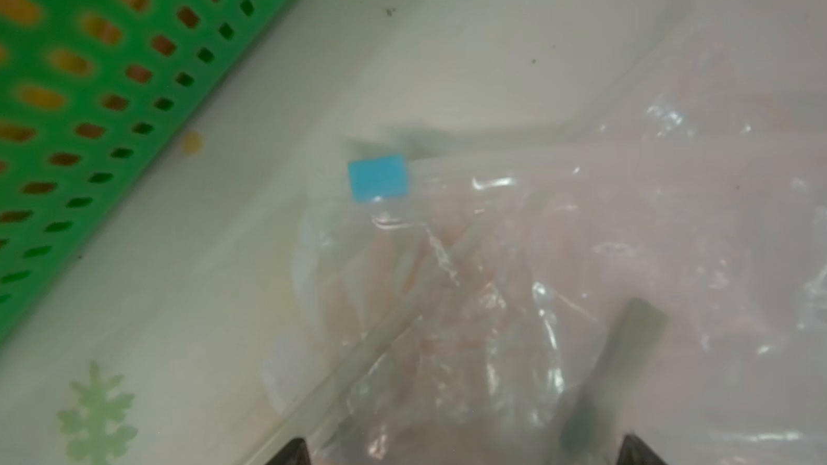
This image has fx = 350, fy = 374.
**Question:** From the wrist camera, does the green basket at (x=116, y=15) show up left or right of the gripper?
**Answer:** The green basket at (x=116, y=15) lies to the gripper's left.

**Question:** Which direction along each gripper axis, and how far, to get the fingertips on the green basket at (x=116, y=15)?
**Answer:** The TCP reaches the green basket at (x=116, y=15) after a tool-frame translation of 2.7 inches to the left, 3.8 inches up and 0.7 inches forward.

